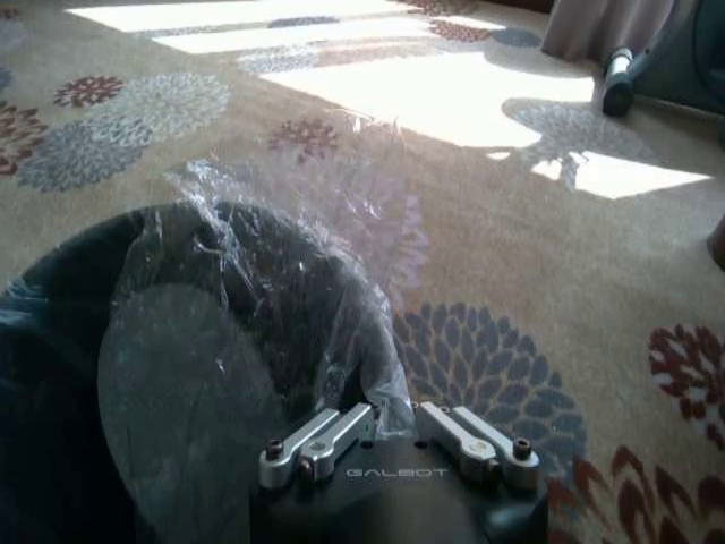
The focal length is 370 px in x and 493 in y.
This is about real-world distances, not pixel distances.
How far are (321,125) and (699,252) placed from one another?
1.009m

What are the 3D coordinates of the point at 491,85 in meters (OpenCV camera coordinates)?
(0.472, -0.544, 1.388)

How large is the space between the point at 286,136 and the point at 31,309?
3.230 ft

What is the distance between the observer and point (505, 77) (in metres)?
1.434

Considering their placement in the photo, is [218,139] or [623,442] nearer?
[623,442]

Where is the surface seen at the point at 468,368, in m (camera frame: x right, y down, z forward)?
(0.177, 0.118, 0.637)

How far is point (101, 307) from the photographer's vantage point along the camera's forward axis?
19.7cm

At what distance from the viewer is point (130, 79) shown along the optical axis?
4.356 feet

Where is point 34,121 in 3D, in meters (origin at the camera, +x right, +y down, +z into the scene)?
(-1.013, -0.357, 1.122)

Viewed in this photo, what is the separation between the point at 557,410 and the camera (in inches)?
23.33

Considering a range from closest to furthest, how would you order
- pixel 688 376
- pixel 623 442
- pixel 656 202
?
pixel 623 442, pixel 688 376, pixel 656 202

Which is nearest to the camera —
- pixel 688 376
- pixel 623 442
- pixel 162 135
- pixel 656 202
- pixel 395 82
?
pixel 623 442

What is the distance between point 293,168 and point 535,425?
74.1cm

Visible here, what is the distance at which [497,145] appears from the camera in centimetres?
110.7

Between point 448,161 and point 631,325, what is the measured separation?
1.778ft

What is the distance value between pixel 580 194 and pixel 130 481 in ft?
3.470

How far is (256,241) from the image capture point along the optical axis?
0.649 ft

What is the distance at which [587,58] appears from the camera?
1584 mm

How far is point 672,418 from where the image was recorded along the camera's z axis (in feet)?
1.932

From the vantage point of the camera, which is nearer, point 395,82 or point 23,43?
point 395,82

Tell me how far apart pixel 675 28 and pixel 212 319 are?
5.288 ft

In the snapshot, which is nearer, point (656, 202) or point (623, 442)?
point (623, 442)

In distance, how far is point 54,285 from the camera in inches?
7.24
